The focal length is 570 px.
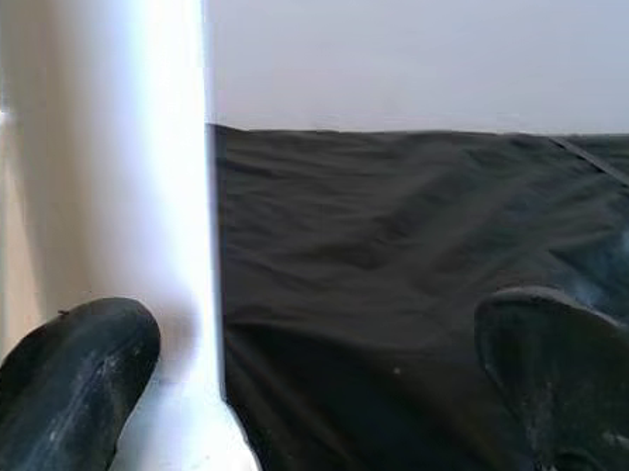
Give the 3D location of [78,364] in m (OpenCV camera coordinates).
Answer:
(-0.030, 0.016, 0.069)

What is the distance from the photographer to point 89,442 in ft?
0.223

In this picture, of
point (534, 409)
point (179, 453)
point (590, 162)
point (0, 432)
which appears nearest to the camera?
point (0, 432)

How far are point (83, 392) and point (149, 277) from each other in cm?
3.7

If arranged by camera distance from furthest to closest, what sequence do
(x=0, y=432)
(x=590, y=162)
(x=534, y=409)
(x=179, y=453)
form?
(x=590, y=162) → (x=179, y=453) → (x=534, y=409) → (x=0, y=432)

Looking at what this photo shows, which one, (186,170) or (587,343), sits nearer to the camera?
(587,343)

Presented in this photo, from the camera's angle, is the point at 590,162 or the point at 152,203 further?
the point at 590,162

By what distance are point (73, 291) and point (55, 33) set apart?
0.043 meters

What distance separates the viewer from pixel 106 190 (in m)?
0.095

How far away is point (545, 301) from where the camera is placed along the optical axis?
8.4cm

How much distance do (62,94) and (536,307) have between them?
0.079 m

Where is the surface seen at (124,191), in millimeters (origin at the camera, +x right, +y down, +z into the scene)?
(-33, -8, 96)

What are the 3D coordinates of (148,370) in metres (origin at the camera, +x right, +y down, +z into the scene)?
(-0.028, 0.022, 0.092)

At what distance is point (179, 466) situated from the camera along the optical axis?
11.5cm

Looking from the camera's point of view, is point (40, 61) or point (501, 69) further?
point (501, 69)

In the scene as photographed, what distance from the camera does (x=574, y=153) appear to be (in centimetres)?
63.7

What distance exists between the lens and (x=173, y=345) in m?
0.105

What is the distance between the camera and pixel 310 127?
2.093 feet

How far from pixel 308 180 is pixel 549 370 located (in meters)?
0.437

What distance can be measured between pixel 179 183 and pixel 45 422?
5.1 centimetres

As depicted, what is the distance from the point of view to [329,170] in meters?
0.536

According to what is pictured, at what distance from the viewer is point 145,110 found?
0.093m
